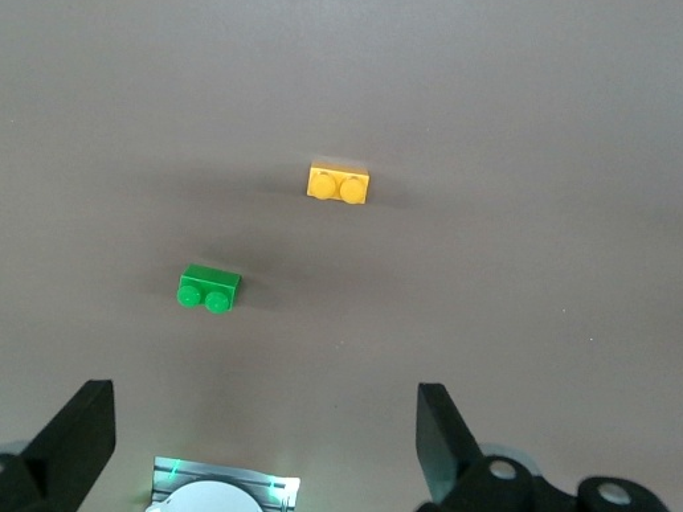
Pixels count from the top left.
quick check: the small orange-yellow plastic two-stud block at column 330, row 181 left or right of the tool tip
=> That's right.
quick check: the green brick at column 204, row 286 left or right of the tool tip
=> That's left.
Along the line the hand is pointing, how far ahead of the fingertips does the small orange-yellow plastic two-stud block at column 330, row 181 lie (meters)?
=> I'd say 0.385 m.
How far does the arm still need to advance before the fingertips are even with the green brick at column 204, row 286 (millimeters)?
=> The green brick at column 204, row 286 is 416 mm ahead.
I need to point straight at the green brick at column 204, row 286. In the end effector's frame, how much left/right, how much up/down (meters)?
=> Go 0.100 m left and 0.073 m down.
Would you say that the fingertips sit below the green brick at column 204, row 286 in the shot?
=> Yes.
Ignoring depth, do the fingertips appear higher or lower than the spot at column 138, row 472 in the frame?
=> The fingertips are higher in the frame.
